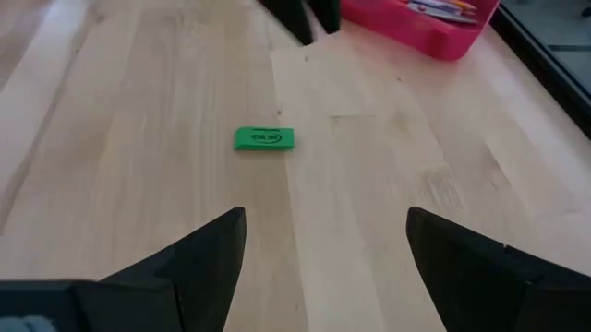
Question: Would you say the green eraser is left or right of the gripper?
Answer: left

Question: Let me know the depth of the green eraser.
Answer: 24.3 cm

